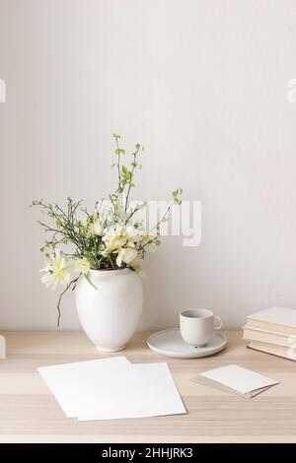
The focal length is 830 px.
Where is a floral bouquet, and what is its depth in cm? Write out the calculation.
Position in the image: (99, 232)
Opposite edges: (43, 282), (180, 189)
Size in the image = √((180 − 43)² + (282 − 189)²) = 166 px
Physical size ≈ 35.7 cm
Depth = focal length × physical size / size in the image = 830 × 35.7 / 166 = 178.5 cm
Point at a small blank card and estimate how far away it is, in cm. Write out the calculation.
Position in the image: (236, 380)
Opposite edges: (193, 378), (277, 383)
Size in the image = √((277 − 193)² + (383 − 378)²) = 84 px
Physical size ≈ 16.4 cm
Depth = focal length × physical size / size in the image = 830 × 16.4 / 84 = 162.0 cm
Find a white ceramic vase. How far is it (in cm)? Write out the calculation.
Position in the image: (110, 307)
Opposite edges: (107, 351), (111, 270)
Size in the image = √((111 − 107)² + (351 − 270)²) = 81 px
Physical size ≈ 17.3 cm
Depth = focal length × physical size / size in the image = 830 × 17.3 / 81 = 177.3 cm
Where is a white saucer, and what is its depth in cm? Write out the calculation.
Position in the image: (183, 349)
Opposite edges: (147, 343), (224, 347)
Size in the image = √((224 − 147)² + (347 − 343)²) = 77 px
Physical size ≈ 16.8 cm
Depth = focal length × physical size / size in the image = 830 × 16.8 / 77 = 181.1 cm
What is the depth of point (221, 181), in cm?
191.8
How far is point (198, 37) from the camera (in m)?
1.879
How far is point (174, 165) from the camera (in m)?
1.913
